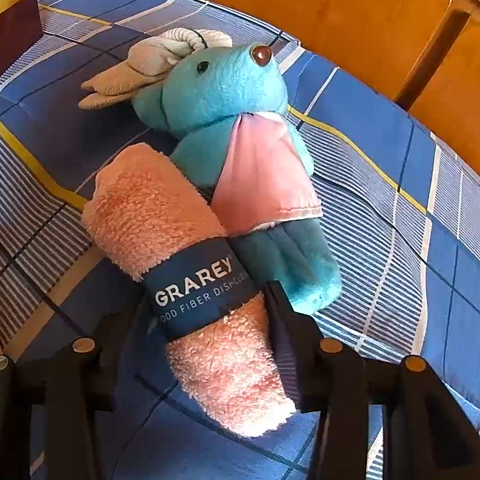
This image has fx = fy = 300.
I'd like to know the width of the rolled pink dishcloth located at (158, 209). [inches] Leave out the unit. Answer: 1.4
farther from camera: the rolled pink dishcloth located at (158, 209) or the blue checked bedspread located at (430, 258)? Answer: blue checked bedspread
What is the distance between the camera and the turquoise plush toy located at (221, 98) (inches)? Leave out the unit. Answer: 5.1
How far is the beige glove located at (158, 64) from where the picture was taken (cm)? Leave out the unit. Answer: 16.7
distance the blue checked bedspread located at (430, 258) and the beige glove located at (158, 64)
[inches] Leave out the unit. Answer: 9.1
